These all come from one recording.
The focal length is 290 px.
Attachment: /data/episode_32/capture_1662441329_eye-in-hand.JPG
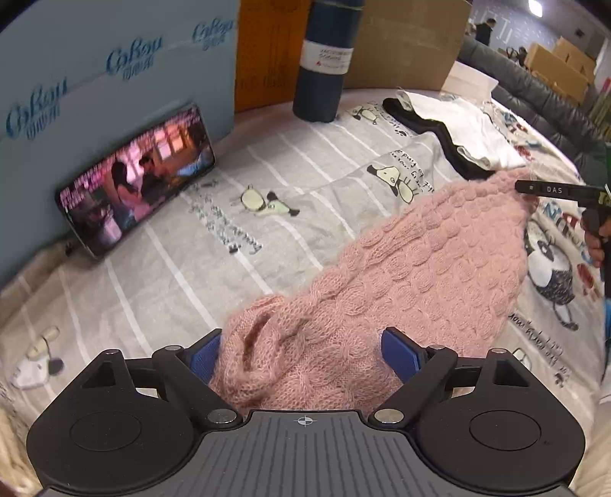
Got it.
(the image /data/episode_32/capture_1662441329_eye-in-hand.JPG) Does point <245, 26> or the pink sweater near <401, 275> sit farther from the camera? point <245, 26>
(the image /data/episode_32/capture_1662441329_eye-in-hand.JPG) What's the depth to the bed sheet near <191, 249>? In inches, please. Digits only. 8.4
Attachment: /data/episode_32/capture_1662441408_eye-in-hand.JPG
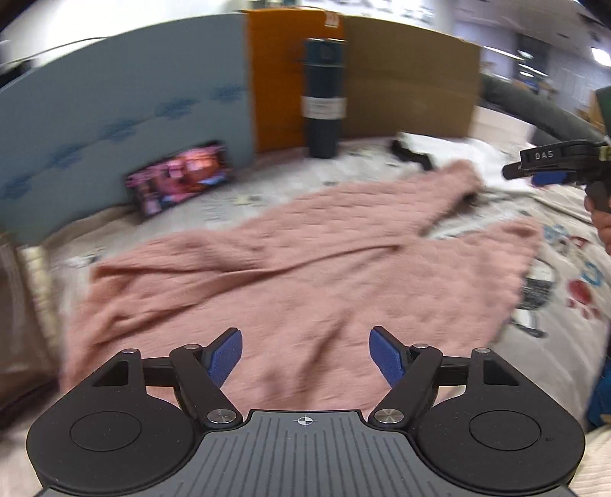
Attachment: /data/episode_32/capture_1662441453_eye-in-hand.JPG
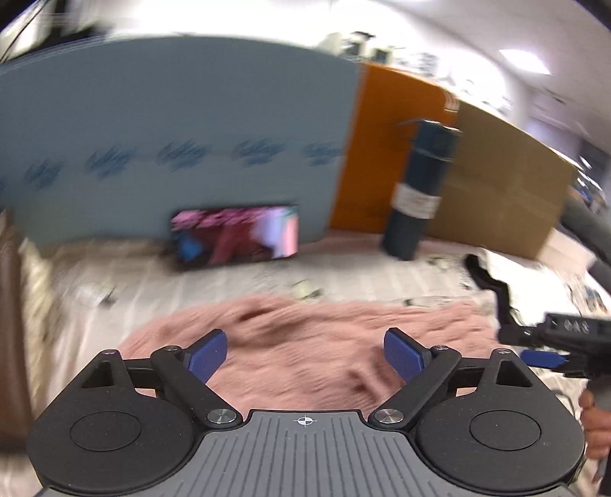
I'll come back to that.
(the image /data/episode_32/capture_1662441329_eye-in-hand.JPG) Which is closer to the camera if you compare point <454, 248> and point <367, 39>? point <454, 248>
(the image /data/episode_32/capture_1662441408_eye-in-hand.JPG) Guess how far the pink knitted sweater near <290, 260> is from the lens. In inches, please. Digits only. 10.9
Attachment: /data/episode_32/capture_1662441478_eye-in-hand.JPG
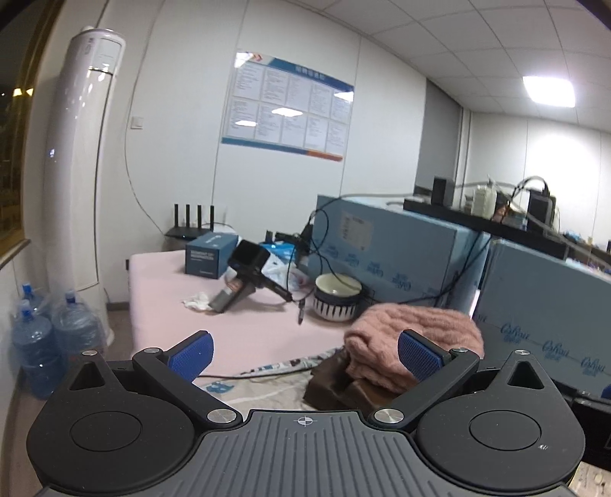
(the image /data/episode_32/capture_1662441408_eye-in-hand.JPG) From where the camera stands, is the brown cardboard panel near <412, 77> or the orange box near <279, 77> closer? orange box
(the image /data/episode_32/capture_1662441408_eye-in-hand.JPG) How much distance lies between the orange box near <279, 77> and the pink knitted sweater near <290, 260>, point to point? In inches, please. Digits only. 14.6
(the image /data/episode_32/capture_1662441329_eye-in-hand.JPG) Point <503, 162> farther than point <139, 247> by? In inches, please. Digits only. 5.7
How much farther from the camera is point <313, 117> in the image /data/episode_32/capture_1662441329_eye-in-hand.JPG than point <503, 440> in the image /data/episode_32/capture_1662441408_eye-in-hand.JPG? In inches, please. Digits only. 12.4
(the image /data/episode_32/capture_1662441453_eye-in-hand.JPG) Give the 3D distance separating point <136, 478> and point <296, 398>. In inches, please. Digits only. 6.6
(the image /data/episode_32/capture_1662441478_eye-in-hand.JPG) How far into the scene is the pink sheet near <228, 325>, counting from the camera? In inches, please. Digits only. 22.4
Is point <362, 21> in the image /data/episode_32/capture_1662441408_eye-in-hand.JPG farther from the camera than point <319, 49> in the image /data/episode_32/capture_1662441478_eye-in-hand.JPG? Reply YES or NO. NO.
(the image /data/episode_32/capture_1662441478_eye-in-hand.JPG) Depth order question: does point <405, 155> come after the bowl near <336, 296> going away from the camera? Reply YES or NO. YES.
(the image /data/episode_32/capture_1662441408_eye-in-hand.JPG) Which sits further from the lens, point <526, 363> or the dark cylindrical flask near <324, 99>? dark cylindrical flask near <324, 99>
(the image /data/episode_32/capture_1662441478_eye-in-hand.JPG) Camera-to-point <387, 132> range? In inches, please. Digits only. 104.9
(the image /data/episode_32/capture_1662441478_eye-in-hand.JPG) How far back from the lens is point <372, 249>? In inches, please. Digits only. 25.5
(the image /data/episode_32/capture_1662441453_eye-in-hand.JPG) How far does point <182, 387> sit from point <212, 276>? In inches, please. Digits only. 10.4
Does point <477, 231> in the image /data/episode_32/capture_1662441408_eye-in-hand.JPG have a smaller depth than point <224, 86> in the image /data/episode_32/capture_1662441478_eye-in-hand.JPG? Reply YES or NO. YES.
